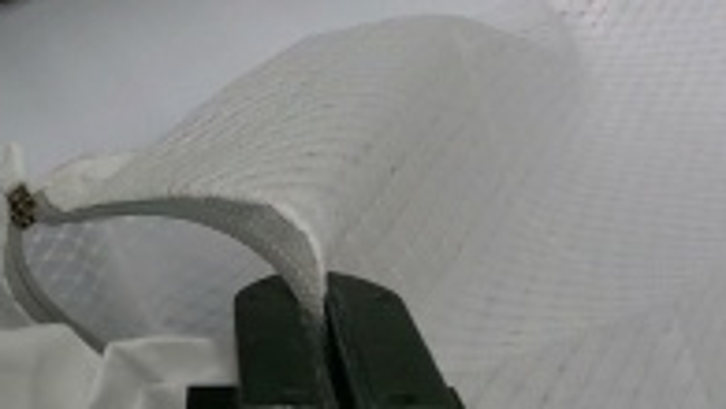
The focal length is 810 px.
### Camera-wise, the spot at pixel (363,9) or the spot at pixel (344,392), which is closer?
spot at pixel (344,392)

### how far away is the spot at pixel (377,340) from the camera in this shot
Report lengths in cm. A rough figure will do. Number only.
9

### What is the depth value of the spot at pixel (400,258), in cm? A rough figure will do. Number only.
26

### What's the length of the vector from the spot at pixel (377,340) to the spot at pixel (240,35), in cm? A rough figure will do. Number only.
23

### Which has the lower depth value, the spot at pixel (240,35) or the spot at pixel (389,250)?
spot at pixel (389,250)

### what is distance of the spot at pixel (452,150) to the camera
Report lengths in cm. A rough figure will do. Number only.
28

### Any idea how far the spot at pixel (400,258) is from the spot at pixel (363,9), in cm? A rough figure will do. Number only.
11

